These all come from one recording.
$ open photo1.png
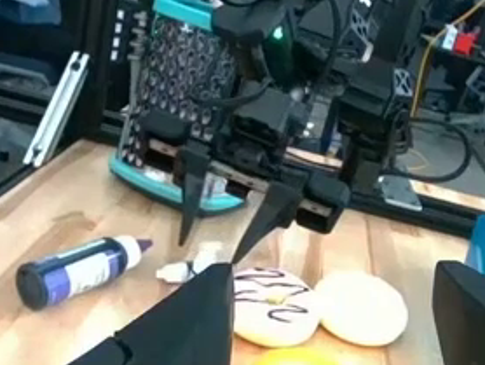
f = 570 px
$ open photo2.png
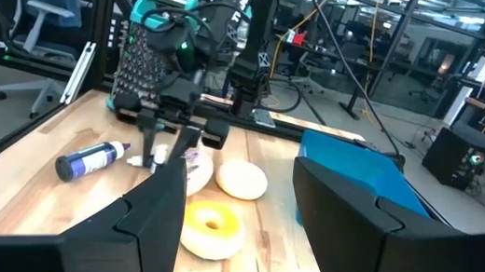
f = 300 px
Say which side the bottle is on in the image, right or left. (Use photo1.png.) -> left
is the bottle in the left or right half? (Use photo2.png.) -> left
